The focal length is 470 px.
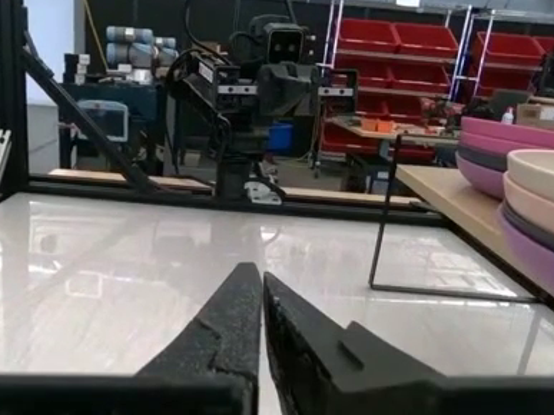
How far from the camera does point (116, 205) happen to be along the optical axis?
2.299ft

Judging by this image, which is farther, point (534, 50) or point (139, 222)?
point (534, 50)

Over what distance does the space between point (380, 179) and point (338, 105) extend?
233.0 centimetres

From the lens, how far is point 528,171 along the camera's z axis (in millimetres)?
223

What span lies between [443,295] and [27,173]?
62.9cm

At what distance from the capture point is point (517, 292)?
1.963ft

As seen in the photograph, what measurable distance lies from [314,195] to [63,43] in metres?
4.174

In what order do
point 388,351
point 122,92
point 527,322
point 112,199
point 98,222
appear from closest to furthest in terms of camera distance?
point 388,351 < point 527,322 < point 98,222 < point 112,199 < point 122,92

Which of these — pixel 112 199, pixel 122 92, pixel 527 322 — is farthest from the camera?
pixel 122 92

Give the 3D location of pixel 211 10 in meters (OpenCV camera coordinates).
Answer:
(-0.540, -1.593, 3.670)

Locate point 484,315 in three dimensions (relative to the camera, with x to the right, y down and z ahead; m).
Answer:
(0.217, 0.115, 0.529)

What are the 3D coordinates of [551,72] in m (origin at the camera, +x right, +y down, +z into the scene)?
(2.138, -1.071, 3.966)

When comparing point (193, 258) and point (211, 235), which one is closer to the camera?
point (193, 258)

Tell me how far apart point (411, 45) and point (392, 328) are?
380.1 cm

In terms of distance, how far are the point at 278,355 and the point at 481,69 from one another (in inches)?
170.72

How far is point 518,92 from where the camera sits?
3.692m

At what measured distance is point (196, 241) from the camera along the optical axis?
614mm

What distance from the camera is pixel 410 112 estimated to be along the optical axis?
12.805 feet

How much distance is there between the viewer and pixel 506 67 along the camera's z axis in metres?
3.991

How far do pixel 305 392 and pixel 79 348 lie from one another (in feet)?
1.125

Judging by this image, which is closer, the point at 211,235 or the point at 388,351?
the point at 388,351

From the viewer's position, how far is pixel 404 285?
1.858 ft

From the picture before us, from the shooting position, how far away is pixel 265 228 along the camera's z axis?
0.692 meters
